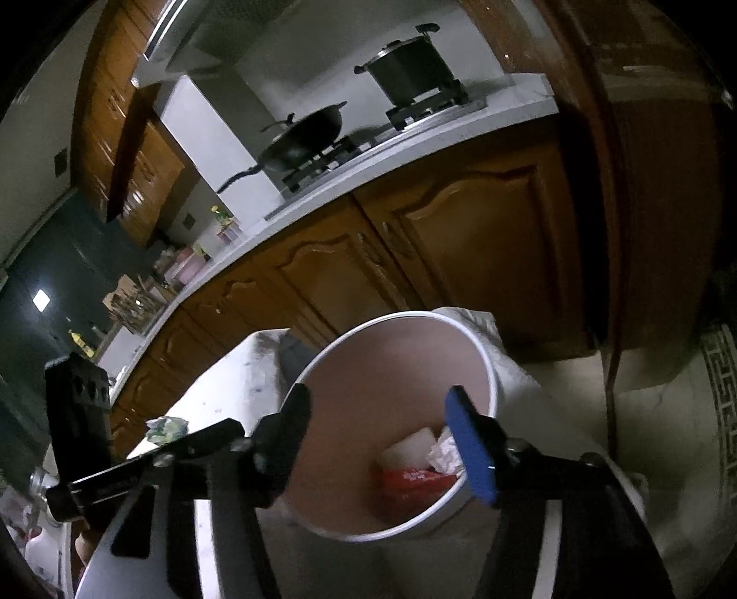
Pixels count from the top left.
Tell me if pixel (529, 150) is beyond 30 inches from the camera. No.
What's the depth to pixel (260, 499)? Around 2.5 inches.
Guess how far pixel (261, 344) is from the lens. Around 19.5 inches.
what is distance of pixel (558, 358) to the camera Around 29.3 inches.
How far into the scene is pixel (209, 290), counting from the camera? Around 44.4 inches.
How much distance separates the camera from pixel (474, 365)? Around 8.6 inches.
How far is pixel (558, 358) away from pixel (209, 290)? Around 55.0 inches.
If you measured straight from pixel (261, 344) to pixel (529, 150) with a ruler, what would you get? Around 23.8 inches.
